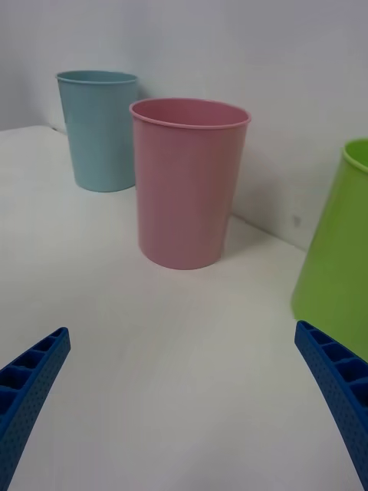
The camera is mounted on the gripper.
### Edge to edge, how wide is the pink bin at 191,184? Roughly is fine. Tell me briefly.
Around 143 mm across.

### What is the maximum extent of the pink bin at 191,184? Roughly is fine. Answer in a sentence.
I'd say 266 mm.

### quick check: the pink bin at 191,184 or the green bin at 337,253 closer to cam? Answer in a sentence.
The green bin is nearer.

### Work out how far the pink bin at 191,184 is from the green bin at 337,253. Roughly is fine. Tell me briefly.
Just about 188 mm.

